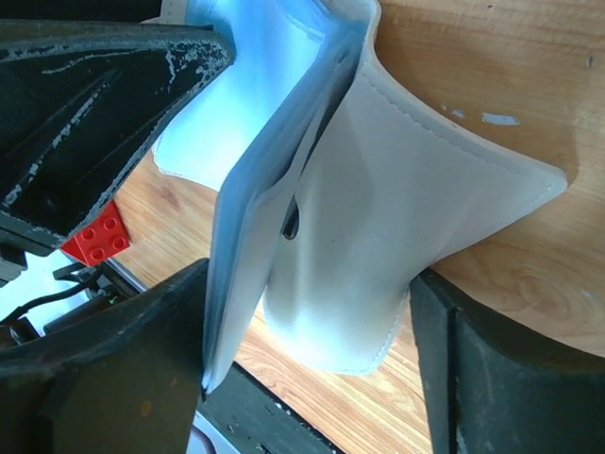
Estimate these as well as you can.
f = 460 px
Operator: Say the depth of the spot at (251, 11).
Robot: About 0.133 meters
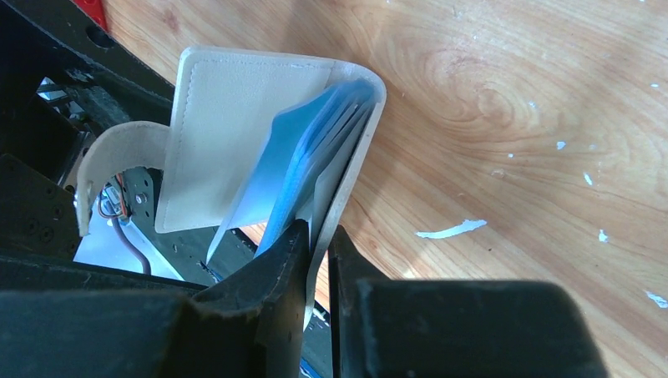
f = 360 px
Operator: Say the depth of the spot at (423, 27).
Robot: About 0.132 meters
